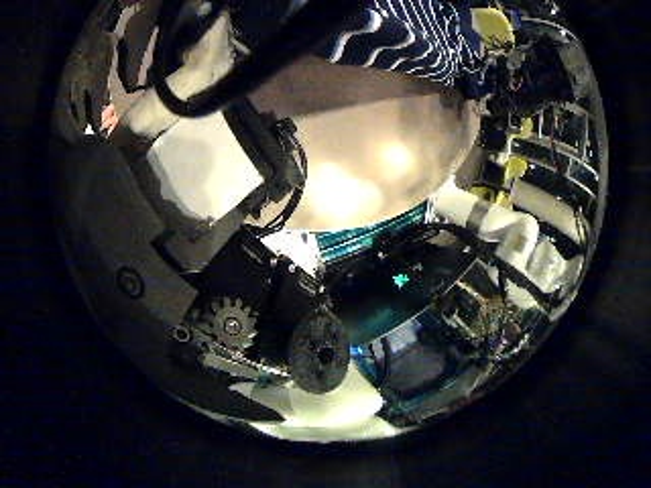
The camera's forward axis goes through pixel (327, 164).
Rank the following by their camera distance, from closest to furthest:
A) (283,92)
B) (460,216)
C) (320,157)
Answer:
(283,92), (320,157), (460,216)

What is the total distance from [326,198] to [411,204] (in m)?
0.18

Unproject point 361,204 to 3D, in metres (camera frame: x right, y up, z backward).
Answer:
(0.050, -0.060, -0.226)

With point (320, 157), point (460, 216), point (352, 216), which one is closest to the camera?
point (320, 157)

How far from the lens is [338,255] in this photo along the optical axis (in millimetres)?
328

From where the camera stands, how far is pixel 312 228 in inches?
8.20

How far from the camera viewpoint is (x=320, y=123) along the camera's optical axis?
0.567 ft

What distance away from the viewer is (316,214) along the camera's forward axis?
20.4 cm

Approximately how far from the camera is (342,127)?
183 millimetres

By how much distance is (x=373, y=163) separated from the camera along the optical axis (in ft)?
0.70

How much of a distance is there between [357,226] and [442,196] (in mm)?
303

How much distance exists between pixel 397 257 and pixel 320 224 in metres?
0.23

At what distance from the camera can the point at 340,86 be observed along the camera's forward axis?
16.8 centimetres

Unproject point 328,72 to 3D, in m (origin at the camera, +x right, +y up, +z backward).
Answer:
(0.001, 0.105, -0.159)

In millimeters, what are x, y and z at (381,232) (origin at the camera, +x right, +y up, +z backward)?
(134, -171, -355)

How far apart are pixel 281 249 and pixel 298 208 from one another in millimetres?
126

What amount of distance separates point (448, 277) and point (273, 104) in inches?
18.71

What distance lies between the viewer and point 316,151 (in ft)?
0.59

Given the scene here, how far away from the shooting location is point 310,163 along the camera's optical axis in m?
0.18

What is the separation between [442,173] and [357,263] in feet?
0.99

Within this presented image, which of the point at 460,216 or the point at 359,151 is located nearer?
the point at 359,151

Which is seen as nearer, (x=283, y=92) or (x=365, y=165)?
(x=283, y=92)

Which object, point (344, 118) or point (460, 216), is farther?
point (460, 216)
